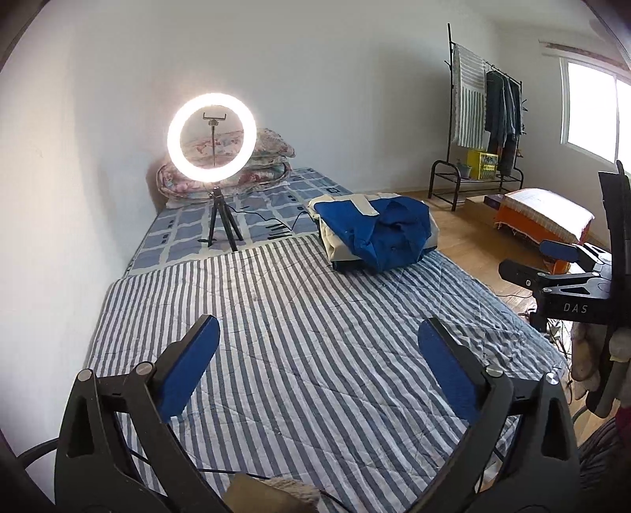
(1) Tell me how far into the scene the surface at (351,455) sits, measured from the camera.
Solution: Roughly 0.24 m
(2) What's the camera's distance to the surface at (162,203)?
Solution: Roughly 1.21 m
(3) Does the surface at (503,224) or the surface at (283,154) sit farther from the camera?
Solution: The surface at (503,224)
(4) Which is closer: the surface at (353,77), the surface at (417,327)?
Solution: The surface at (417,327)
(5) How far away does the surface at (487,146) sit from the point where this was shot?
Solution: Roughly 2.02 m
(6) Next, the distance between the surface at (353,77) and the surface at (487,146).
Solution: Roughly 1.67 m
